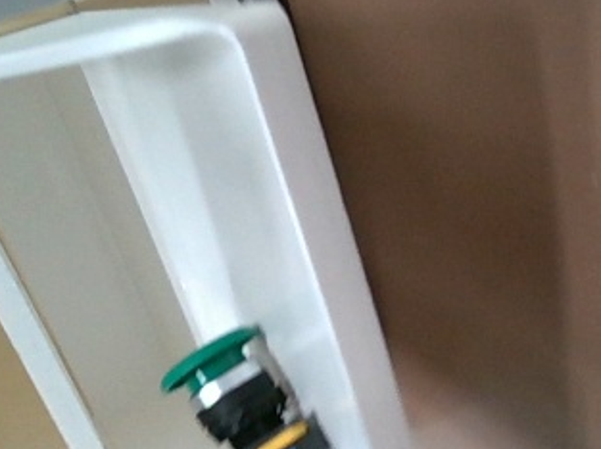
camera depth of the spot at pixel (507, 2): 0.21 meters.
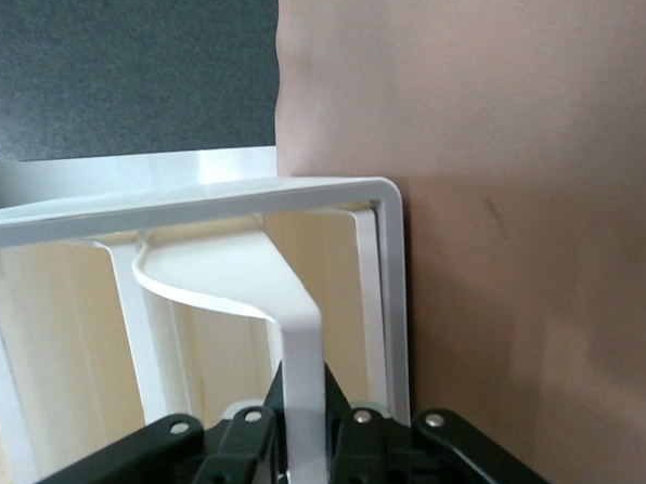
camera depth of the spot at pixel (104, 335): 0.32 meters.
